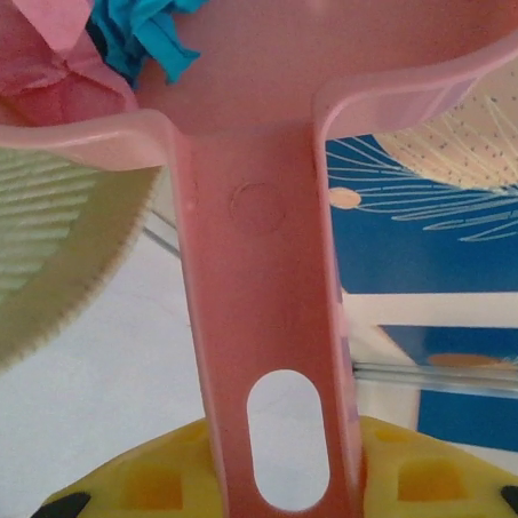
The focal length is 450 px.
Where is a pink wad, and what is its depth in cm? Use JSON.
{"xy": [29, 52], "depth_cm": 10.8}
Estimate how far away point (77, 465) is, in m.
0.42
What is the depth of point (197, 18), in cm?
11.1
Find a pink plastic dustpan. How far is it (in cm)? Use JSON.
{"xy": [293, 74], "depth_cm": 11.0}
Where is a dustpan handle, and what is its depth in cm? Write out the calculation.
Position in the image: (262, 286)
Opposite edges: (197, 352), (343, 332)
Span in pixels = √((343 − 197)² + (352 − 332)²) = 147 px
Actual span ≈ 2.5 cm
Depth = focal length × actual span ÷ span in pixels = 450 × 2.5 ÷ 147 = 7.7 cm
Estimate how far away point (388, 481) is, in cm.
6.5
